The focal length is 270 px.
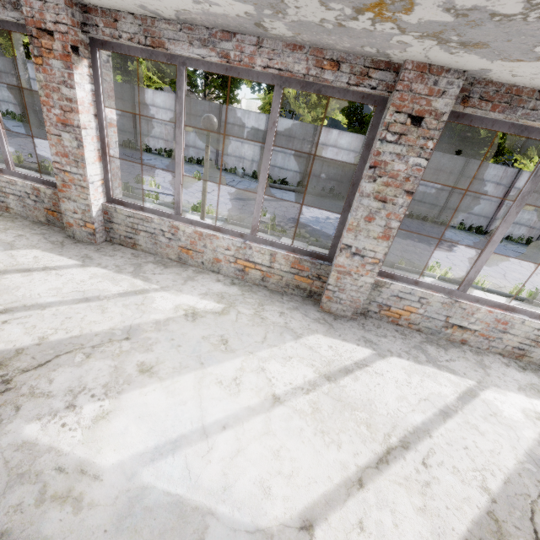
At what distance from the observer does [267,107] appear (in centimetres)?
2080

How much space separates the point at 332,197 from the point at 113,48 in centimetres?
1491

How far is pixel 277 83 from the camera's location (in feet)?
10.8

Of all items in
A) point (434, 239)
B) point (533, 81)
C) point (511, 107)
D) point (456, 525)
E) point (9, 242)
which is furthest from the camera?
point (434, 239)

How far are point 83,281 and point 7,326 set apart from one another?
101 centimetres

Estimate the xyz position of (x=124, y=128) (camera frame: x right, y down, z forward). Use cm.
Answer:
(-1012, -983, 1878)

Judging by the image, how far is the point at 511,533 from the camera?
2.13m

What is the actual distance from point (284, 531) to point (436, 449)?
1688 mm

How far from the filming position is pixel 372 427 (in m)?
2.70

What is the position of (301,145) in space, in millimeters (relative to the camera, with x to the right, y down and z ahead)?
(1972, -7757, 16828)

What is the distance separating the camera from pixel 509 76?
254 centimetres

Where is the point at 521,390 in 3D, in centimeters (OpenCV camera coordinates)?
(332, 158, 356)

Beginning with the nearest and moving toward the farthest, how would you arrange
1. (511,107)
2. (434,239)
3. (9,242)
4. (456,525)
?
(456,525), (511,107), (9,242), (434,239)

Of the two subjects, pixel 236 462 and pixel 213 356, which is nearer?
pixel 236 462

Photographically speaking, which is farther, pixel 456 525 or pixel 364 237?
pixel 364 237

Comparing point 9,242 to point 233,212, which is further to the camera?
point 233,212

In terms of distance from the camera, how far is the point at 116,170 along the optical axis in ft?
15.1

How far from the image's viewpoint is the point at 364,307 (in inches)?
168

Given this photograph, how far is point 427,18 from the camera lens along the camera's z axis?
178 centimetres

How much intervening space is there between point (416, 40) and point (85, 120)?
4117 mm

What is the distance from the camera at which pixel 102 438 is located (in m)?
2.17

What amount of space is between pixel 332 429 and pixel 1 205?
6.65 metres

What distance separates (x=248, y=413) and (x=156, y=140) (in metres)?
20.6
